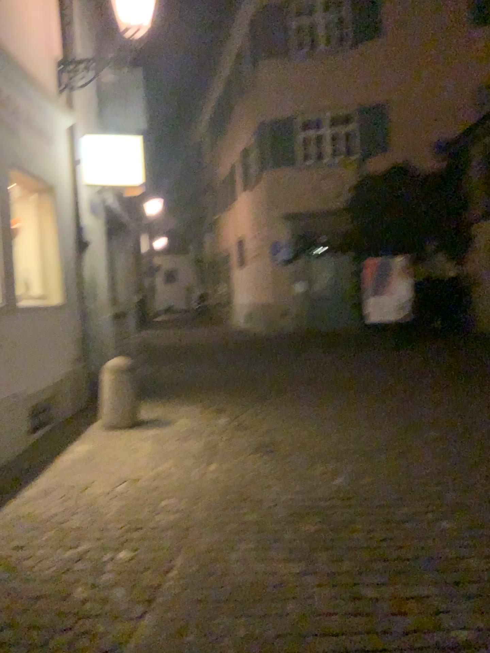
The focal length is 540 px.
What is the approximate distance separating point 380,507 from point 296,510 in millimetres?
551

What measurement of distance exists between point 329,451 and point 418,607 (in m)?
2.28

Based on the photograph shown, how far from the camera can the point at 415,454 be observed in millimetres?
4645

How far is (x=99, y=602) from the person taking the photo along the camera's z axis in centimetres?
250

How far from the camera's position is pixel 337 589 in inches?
102

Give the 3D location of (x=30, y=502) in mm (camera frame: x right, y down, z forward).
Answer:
(-1447, 1243, 3689)

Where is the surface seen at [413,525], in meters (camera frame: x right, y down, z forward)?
(1.02, 1.24, 3.27)

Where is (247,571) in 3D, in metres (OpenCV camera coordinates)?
(0.02, 1.28, 2.75)

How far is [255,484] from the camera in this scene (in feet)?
13.0

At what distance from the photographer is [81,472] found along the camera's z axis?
4297 millimetres

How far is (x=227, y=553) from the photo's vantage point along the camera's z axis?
2936 millimetres

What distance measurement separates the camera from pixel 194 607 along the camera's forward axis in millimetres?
2453

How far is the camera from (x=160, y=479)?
161 inches

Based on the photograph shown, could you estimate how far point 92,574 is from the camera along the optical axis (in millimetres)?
2740
